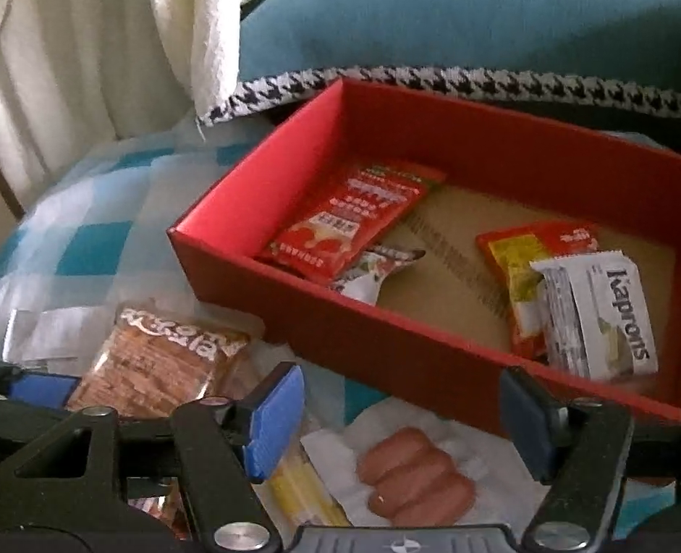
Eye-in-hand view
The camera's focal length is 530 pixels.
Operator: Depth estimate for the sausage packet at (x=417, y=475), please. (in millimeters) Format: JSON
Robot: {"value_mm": 228}
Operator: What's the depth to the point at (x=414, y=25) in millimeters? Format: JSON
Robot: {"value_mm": 366}
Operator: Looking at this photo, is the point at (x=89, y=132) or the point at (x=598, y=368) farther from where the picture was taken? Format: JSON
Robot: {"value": "point at (x=89, y=132)"}
